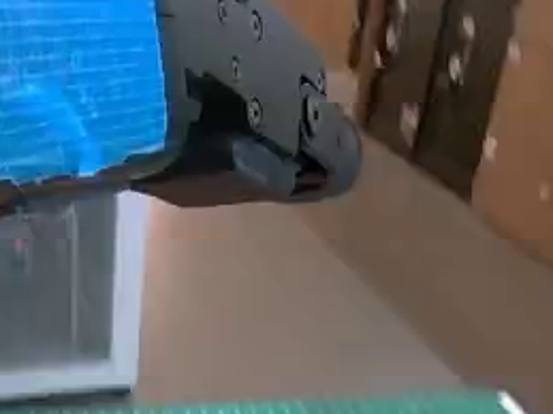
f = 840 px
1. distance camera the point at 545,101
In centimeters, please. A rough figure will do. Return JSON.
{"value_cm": 248}
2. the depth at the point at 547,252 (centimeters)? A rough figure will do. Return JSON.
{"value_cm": 243}
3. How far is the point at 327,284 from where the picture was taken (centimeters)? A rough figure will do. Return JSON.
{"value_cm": 220}
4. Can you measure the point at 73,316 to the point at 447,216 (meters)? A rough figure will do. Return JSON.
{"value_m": 1.51}
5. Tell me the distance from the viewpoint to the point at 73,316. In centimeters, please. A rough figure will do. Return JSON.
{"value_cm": 153}
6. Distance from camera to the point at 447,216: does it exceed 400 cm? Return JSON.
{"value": false}
